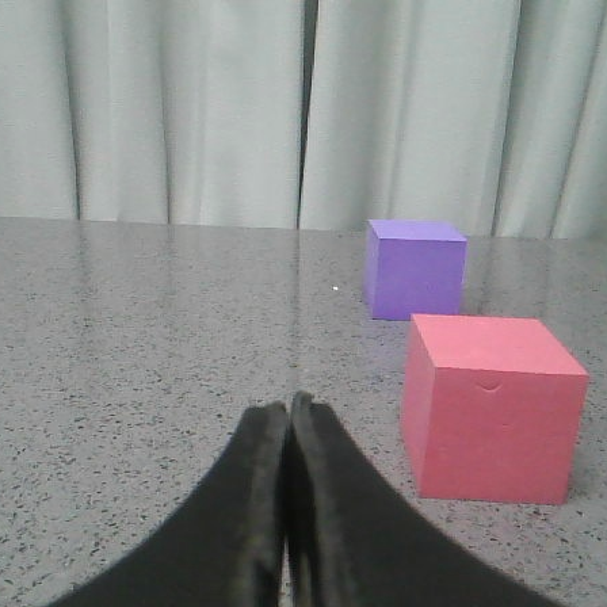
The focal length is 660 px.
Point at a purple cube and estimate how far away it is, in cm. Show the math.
Position in the image: (416, 258)
Opposite edges: (366, 268), (462, 272)
Span in the image = sqrt((462 - 366)**2 + (272 - 268)**2) = 96 px
True span ~ 6.8 cm
Depth = focal length * true span / span in the image = 660 * 6.8 / 96 = 46.8 cm
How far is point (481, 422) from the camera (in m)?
0.266
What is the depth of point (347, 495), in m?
0.085
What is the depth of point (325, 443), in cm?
10.2
